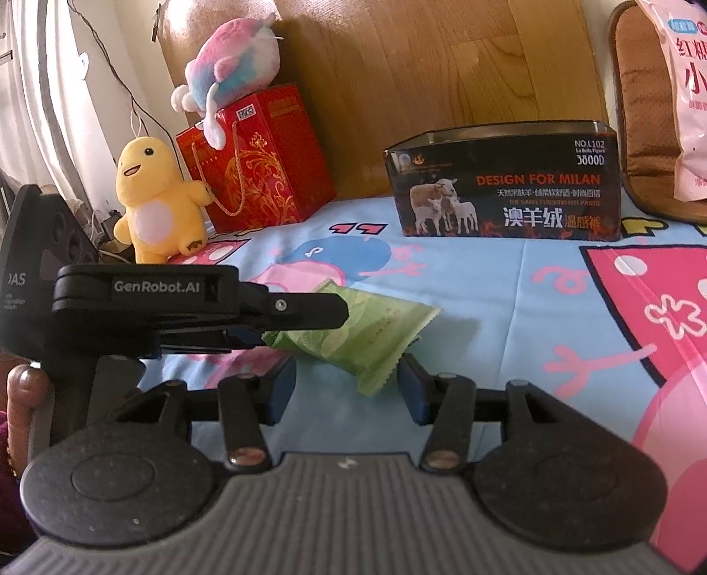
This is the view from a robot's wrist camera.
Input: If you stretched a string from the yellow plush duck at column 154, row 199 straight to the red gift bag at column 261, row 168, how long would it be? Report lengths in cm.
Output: approximately 17.7cm
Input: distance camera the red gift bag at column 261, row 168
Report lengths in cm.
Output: approximately 42.5cm
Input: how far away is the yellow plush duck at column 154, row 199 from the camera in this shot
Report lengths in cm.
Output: approximately 42.8cm
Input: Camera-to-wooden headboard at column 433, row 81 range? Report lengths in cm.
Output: approximately 34.5cm
